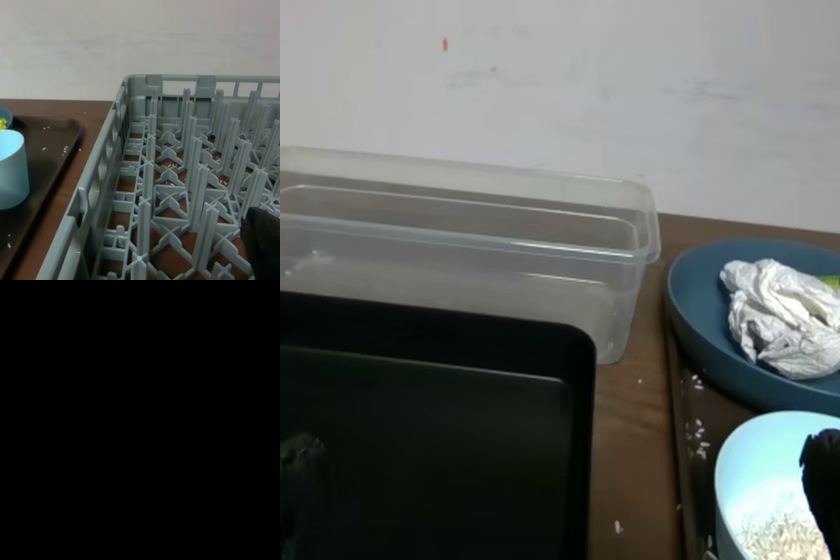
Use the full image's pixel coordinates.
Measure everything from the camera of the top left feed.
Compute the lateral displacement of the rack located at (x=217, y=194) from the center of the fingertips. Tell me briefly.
Estimate: 13.1 cm right.
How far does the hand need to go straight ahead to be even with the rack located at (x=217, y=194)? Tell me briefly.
About 18.9 cm, forward only.
